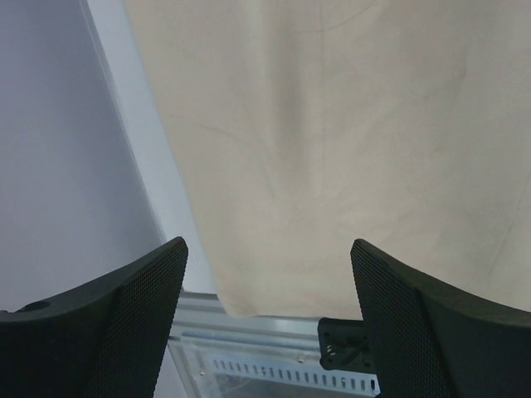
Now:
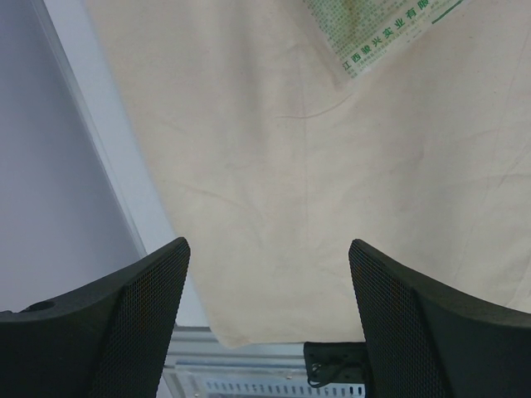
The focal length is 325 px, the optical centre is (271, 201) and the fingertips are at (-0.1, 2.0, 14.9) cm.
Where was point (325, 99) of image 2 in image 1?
[347, 5]
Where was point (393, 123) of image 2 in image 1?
[429, 32]
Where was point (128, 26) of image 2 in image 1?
out of view
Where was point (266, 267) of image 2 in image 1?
[278, 221]
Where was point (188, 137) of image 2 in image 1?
[197, 62]
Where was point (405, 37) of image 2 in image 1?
out of view
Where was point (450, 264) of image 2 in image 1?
[499, 225]
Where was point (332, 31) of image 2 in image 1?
out of view
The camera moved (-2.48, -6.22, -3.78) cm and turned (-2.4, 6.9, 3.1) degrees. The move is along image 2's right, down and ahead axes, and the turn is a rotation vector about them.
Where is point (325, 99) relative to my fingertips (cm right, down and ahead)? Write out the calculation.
In image 1: (347, 5)
Lens distortion: small
With the camera's turn undone = (347, 5) rotated by (2.4, -6.9, -3.1) degrees = (297, -13)
Disparity in y = -13 - 99 = -112 px
Pixels from centre = -13 - 201 = -214 px
Depth = (focal length × move down - pixels from centre × move ahead) / disparity = (325 × (-6.22) - (-214) × (-3.78)) / (-112) = (-2021.5 - 808.92) / (-112) = -2830.42 / (-112) = 25.3 cm
Right of the camera = (x - centre x) × depth / focal length = (325 - 271) × 25.3 / 325 = 4.2 cm
Down from the camera = (y - centre y) × depth / focal length = (99 - 201) × 25.3 / 325 = -7.9 cm
From the fingertips = (right, down, depth) - fingertips = (4.2, -7.9, 25.3) - (-0.1, 2.0, 14.9) = (4.3, -9.9, 10.4) cm
If I closed now, would that point be between the fingertips? no
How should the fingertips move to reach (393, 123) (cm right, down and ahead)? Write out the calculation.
In image 1: (429, 32)
Lens distortion: small
With the camera's turn undone = (429, 32) rotated by (2.4, -6.9, -3.1) degrees = (377, 16)
Disparity in y = 16 - 123 = -107 px
Pixels from centre = 16 - 201 = -185 px
Depth = (focal length × move down - pixels from centre × move ahead) / disparity = (325 × (-6.22) - (-185) × (-3.78)) / (-107) = (-2021.5 - 699.3) / (-107) = -2720.8 / (-107) = 25.4 cm
Right of the camera ≈ 9.7 cm
Down from the camera ≈ -6.2 cm
From the fingertips = (right, down, depth) - fingertips = (9.7, -6.2, 25.4) - (-0.1, 2.0, 14.9) = (9.8, -8.2, 10.5) cm
If I closed now, would that point be between the fingertips? no
